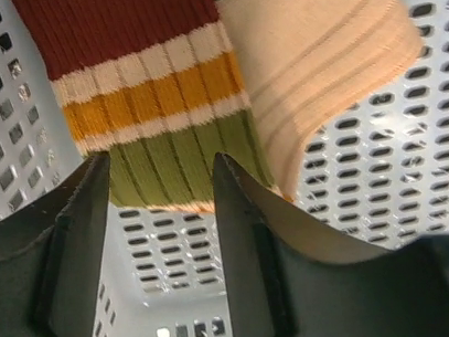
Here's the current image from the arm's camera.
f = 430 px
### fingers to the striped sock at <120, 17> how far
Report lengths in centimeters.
5.4

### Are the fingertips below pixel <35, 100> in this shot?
yes

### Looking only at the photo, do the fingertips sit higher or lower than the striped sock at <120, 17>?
lower

